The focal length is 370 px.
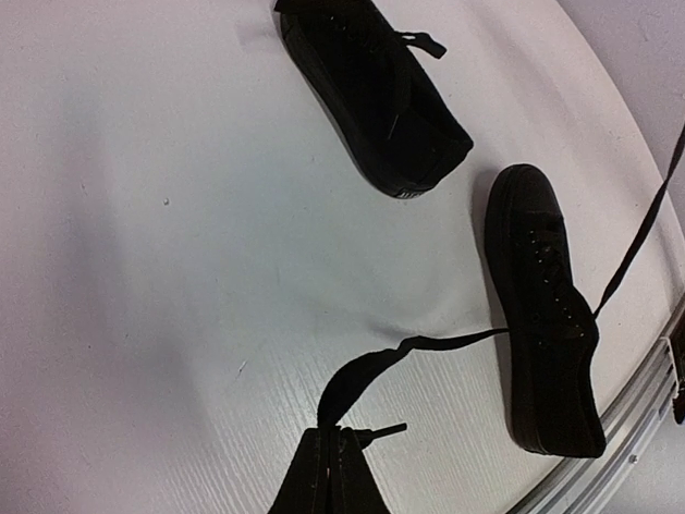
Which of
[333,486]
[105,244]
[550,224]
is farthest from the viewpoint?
[550,224]

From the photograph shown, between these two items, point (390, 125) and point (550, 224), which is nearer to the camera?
point (390, 125)

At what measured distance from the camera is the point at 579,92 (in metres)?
0.446

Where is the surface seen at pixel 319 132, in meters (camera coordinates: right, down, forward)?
(-0.017, -0.095, 0.273)

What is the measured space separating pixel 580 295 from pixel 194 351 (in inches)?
10.89

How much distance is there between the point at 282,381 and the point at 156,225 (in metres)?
0.128

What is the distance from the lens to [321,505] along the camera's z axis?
0.201ft

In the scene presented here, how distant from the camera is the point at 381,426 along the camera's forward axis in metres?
0.234

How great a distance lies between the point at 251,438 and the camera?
205 millimetres

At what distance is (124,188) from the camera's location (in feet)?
0.705

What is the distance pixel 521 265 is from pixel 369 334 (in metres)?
0.128

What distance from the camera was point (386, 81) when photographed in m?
0.239

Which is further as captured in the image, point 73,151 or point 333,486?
point 73,151

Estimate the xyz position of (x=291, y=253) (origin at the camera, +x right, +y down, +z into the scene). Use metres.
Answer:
(-0.034, -0.002, 0.242)

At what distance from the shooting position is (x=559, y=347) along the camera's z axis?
0.239 metres

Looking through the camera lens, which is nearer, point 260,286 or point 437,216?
point 260,286

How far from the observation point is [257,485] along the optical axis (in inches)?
7.81

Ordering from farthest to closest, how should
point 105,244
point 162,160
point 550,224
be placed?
point 550,224 → point 162,160 → point 105,244

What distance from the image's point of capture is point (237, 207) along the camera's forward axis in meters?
0.238

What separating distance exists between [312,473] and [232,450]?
0.161m

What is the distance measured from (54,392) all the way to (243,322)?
0.133 meters

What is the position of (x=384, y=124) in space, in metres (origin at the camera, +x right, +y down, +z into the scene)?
(0.030, -0.091, 0.243)

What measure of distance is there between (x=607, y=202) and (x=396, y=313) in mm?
351
